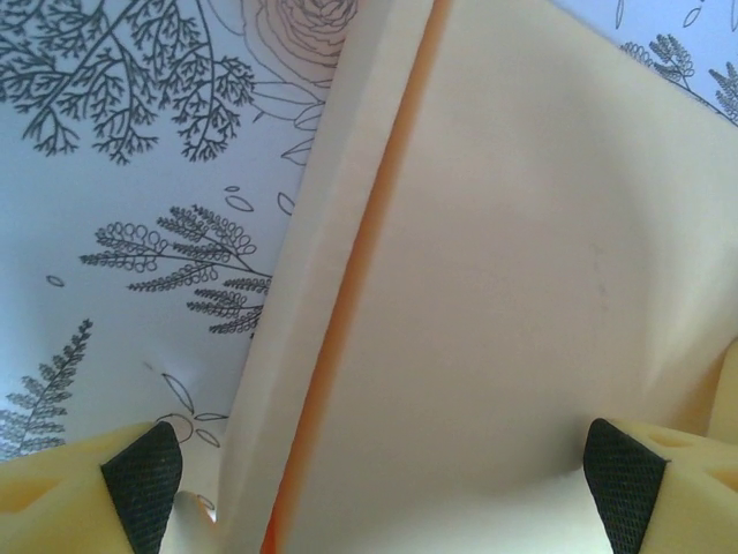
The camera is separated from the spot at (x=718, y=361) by 5.6 in.
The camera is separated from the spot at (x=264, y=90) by 3.8 in.
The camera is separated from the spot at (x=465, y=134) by 4.1 in.
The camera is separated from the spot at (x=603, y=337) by 4.8 in.
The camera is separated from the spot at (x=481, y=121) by 4.1 in.
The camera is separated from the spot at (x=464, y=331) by 4.3 in.
